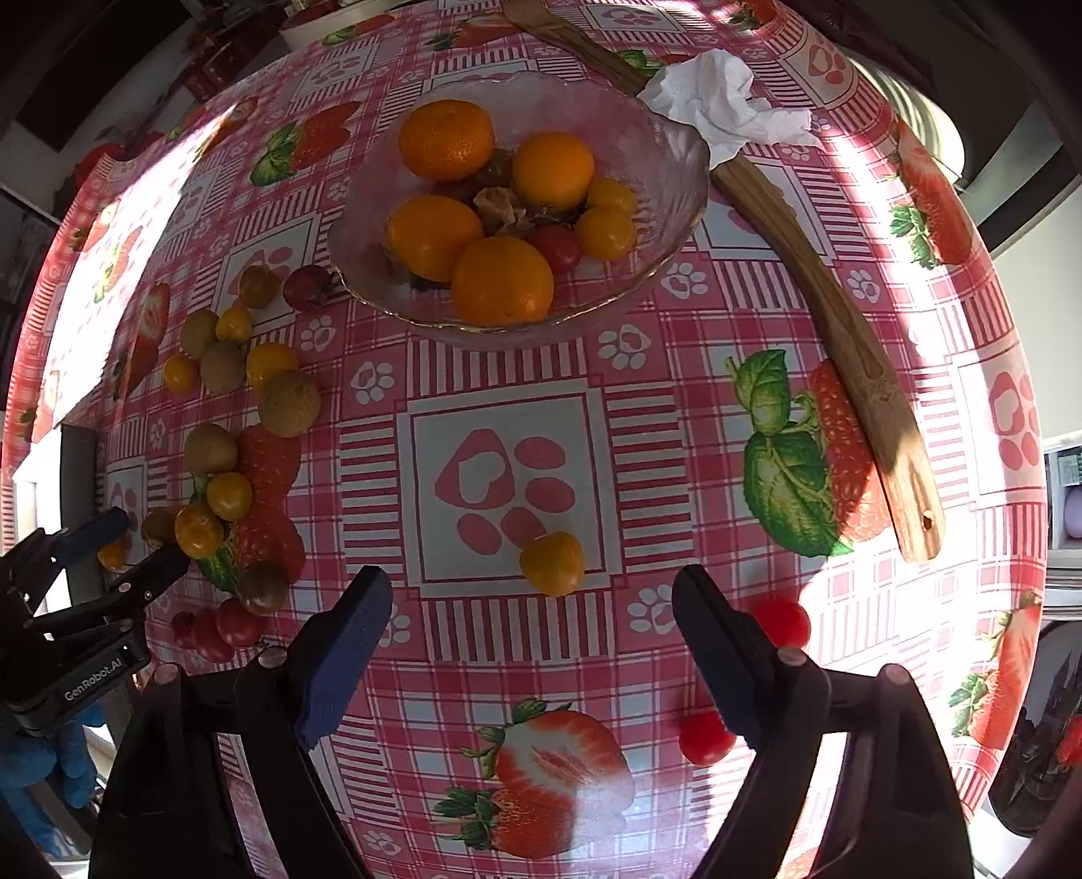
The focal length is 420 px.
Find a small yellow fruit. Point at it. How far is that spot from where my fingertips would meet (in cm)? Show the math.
Where the fingertips would meet: at (534, 575), depth: about 12.9 cm
Small yellow fruit: at (552, 563), depth: about 12.4 cm
Ahead = object depth - fingertip depth = 12.4 - 12.9 = -0.5 cm
Right of the fingertips: about 0.5 cm
Down from the fingertips: about -0.5 cm
Straight-line distance = sqrt(ahead^2 + right^2 + down^2) = sqrt((-0.5)^2 + 0.5^2 + (-0.5)^2) = 0.9 cm
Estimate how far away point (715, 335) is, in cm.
14.1
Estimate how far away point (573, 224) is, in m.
0.139
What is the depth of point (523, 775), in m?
0.127
